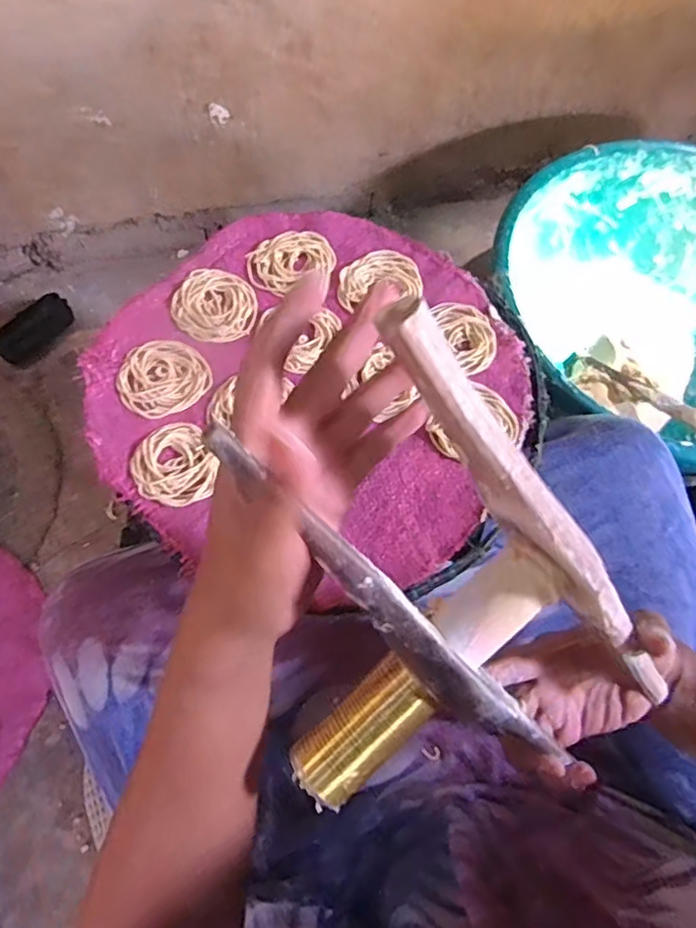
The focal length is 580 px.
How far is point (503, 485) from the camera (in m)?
0.216
